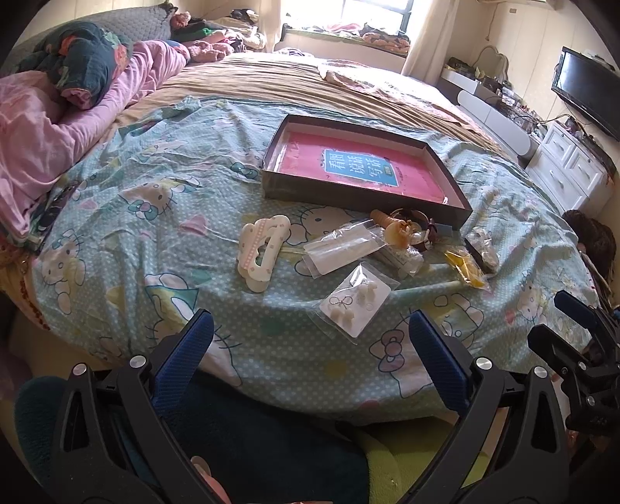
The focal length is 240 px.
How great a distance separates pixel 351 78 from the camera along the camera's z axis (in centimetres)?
78.9

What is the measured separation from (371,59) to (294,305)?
303.6cm

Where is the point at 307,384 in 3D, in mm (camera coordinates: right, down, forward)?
(-2, 119, 184)

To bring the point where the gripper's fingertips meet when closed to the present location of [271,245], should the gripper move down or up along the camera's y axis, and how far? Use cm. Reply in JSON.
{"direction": "up", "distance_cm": 3.6}

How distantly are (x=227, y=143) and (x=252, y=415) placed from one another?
394mm

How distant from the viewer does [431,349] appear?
0.282ft

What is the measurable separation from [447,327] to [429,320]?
0.155 m

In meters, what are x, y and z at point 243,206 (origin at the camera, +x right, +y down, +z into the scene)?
(-0.082, -0.051, 0.283)

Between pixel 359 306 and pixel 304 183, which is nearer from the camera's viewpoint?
pixel 359 306

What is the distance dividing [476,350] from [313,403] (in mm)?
181

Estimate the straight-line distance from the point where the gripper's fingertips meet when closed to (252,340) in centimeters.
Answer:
9.3

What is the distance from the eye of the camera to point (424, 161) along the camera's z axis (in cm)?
44.1

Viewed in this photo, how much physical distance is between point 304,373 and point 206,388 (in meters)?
0.087

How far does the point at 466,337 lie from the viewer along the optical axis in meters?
0.202

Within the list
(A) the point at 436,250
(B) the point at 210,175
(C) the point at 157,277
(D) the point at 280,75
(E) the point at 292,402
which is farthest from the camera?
(D) the point at 280,75

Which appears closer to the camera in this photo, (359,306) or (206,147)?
(359,306)

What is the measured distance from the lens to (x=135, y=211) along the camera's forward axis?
246 mm

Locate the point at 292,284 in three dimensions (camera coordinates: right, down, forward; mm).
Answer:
(-16, 34, 223)

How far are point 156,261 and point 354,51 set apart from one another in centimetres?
301.2

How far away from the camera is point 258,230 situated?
221mm

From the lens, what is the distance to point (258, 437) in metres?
0.148

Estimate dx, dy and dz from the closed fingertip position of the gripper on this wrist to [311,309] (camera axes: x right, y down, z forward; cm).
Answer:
(0.2, 1.7, 6.7)

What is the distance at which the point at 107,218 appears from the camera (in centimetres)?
22.9

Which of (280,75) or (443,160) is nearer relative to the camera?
(443,160)

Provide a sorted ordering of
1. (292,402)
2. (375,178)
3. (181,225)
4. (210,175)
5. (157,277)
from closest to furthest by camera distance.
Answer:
(292,402), (157,277), (181,225), (210,175), (375,178)

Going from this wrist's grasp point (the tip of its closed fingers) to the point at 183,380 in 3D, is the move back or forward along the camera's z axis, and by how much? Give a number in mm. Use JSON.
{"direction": "back", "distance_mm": 55}

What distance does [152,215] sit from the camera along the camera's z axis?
0.819ft
